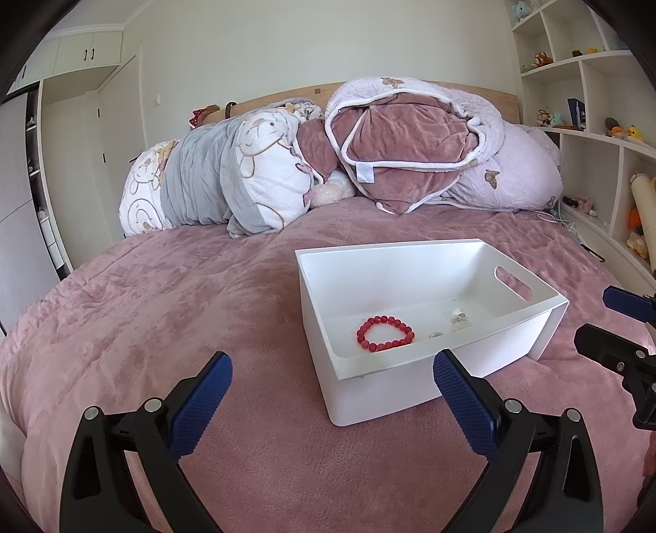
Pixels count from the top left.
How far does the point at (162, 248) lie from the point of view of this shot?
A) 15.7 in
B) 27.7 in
B)
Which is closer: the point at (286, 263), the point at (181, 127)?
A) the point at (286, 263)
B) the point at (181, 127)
A)
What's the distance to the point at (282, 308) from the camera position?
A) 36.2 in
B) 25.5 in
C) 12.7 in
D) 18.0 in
C)
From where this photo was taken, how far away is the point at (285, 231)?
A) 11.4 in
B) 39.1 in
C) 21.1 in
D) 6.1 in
C)
